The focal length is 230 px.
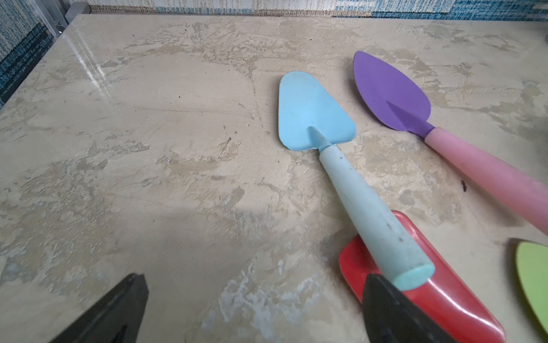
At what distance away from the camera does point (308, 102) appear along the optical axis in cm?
22.5

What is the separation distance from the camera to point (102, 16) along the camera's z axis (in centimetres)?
29.9

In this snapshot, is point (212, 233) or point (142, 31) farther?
point (142, 31)

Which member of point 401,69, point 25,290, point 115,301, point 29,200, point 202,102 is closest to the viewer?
point 115,301

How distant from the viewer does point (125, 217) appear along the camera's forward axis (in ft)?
0.537

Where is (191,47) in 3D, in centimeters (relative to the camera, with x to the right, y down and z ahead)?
(-10.7, -15.0, 27.6)

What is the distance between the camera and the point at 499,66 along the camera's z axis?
1.009 feet

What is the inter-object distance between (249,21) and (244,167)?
234mm

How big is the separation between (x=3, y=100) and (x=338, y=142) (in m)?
0.405

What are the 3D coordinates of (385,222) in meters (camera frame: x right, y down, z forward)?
(0.066, 0.028, 0.145)

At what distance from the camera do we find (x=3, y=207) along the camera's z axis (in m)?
0.157

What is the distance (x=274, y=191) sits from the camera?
187 mm

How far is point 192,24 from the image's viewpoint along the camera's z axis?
0.301 m

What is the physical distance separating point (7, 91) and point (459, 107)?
54.6cm

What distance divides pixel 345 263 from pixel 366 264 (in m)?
0.012

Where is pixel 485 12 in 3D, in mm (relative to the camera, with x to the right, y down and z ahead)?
(352, -250, 395)

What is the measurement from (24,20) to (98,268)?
14.94 inches

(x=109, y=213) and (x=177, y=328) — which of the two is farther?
(x=109, y=213)

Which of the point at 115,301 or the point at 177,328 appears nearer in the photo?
the point at 115,301

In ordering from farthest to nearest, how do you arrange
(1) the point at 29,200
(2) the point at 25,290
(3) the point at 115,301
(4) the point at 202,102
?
(4) the point at 202,102 > (1) the point at 29,200 > (2) the point at 25,290 > (3) the point at 115,301

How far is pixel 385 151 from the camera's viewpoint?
21.9 centimetres

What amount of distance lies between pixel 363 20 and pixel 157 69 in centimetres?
30.4

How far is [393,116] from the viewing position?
0.770 ft
